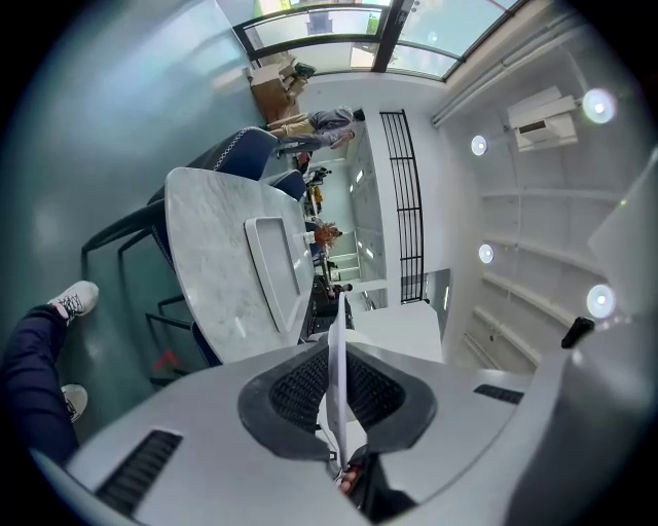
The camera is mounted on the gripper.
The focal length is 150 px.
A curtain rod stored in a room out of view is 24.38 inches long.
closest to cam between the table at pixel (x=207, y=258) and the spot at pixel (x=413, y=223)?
The table at pixel (x=207, y=258)

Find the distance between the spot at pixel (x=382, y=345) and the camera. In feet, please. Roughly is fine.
11 feet

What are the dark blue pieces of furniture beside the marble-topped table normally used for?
Sitting on

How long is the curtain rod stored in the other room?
The curtain rod is 24.38 inches long.

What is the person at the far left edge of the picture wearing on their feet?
Sneakers

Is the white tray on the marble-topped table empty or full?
The white tray is empty.

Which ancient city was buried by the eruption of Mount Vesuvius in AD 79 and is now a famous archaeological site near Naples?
The city was Pompeii.

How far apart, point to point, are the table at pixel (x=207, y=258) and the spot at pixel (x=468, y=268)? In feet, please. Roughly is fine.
21 feet

